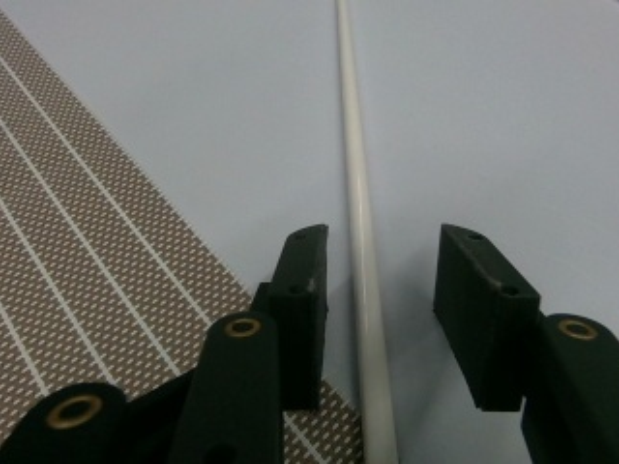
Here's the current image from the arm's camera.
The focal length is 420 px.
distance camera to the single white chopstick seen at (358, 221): 12.5 centimeters
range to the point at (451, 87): 15.2 centimeters
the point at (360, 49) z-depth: 16.8 centimeters
